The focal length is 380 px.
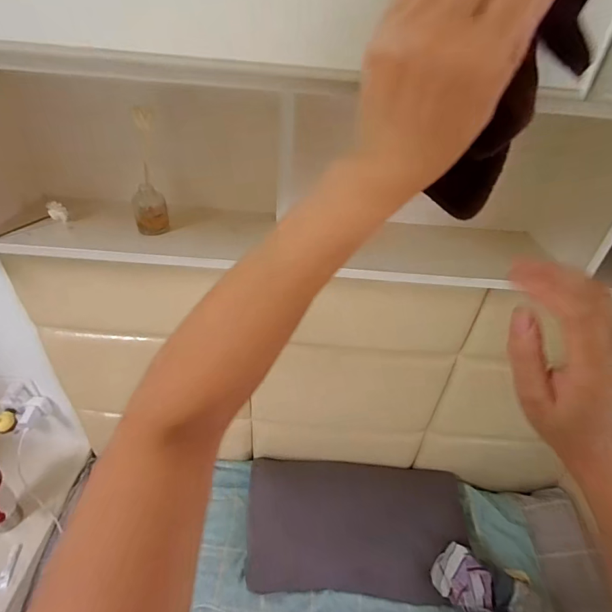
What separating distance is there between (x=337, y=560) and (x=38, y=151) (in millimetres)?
1371

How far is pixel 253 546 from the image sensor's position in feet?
4.008

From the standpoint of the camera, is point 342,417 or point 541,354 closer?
point 541,354

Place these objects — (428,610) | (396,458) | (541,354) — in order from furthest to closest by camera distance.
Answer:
(396,458), (428,610), (541,354)

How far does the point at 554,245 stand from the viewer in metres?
0.824

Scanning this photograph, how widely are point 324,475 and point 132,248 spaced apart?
1032 millimetres

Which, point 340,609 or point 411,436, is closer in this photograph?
point 340,609

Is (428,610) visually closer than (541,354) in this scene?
No

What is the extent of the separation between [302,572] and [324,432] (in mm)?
428

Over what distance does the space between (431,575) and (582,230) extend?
105.6cm

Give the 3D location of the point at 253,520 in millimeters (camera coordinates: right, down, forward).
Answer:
(-170, 705, 1257)

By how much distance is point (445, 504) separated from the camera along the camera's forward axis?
1.288 meters

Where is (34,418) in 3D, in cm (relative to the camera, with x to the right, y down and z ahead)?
(-85.8, 35.6, 120.6)

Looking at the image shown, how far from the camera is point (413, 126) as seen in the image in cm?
20.5

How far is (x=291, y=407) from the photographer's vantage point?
1392 millimetres

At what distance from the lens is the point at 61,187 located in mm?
800

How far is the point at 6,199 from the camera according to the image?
0.708m

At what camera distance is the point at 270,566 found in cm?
119.8

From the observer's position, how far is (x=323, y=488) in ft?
4.416

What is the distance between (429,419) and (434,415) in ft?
0.082

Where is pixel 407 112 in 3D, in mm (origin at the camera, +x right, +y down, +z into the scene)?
(55, -105, 201)

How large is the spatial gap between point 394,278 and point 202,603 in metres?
1.104

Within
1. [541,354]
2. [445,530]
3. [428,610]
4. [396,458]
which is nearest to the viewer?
[541,354]
